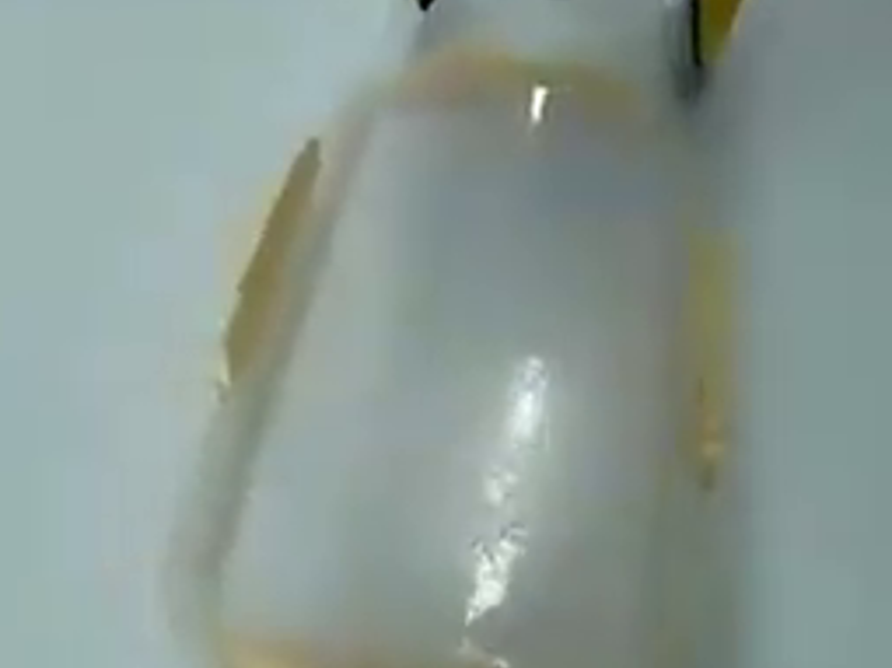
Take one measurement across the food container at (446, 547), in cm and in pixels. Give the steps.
True size ≈ 12.2 cm
Edge pixels: (239, 298), (723, 372)
Size in pixels = √((723 − 239)² + (372 − 298)²) = 490 px
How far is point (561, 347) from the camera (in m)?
0.174
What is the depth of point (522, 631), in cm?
14.6
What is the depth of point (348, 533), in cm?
15.6
